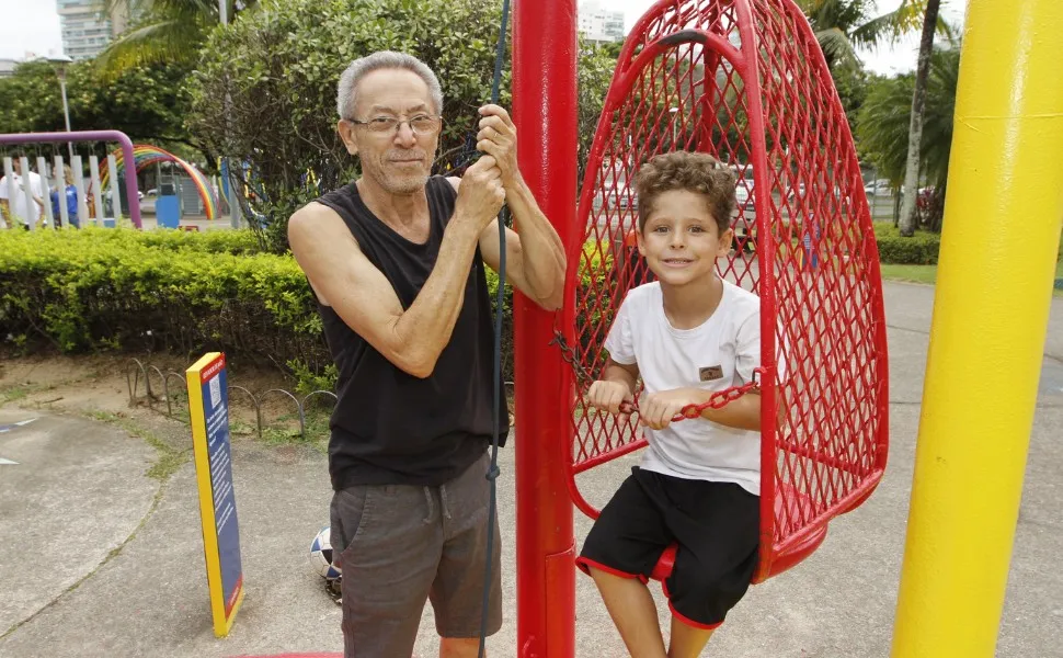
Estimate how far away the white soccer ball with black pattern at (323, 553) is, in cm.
329.7
